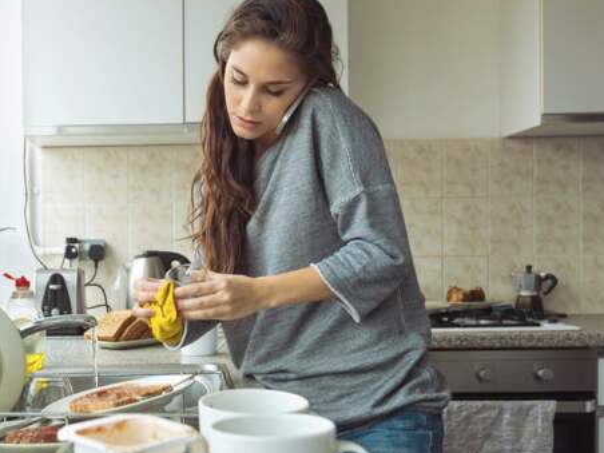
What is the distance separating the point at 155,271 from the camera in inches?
89.2

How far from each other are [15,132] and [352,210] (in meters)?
2.03

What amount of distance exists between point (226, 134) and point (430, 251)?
1603 mm

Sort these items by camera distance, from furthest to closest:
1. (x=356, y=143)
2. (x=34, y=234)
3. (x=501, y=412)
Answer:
(x=34, y=234) → (x=501, y=412) → (x=356, y=143)

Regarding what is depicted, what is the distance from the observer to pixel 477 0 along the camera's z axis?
2.83m

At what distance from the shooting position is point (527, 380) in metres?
2.14

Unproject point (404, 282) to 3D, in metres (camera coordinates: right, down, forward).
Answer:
(0.16, 0.09, 1.21)

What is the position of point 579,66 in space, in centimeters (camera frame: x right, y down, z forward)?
(84, -49, 244)

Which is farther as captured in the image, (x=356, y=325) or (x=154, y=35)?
(x=154, y=35)

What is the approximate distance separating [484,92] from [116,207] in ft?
4.51

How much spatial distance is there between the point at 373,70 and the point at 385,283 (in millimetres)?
1853

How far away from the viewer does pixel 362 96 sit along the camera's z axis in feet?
9.21

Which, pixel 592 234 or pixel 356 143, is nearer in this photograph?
pixel 356 143

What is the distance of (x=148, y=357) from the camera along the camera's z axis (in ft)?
5.50

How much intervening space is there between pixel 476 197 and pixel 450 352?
0.81 metres

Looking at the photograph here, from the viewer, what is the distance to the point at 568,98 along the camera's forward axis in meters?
2.44

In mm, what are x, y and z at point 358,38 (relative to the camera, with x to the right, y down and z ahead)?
(200, -668, 2803)

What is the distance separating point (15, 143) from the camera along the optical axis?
2776 mm

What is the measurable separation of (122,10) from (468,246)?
4.63 ft

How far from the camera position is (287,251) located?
1.17 m

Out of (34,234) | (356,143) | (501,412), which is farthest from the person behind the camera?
(34,234)

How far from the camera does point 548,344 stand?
2.14 meters
